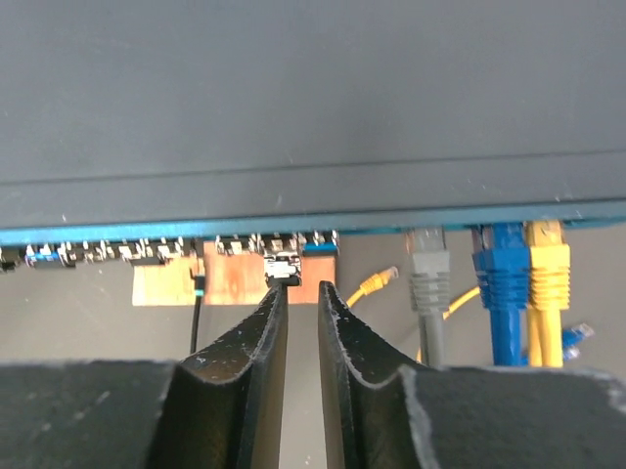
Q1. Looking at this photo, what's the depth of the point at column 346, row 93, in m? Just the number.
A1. 0.128

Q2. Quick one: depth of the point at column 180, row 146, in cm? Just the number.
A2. 12.8

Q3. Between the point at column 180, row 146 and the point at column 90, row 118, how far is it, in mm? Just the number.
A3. 34

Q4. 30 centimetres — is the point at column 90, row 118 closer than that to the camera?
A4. yes

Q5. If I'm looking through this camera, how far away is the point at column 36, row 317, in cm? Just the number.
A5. 43.6

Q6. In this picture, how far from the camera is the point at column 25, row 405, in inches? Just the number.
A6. 1.3

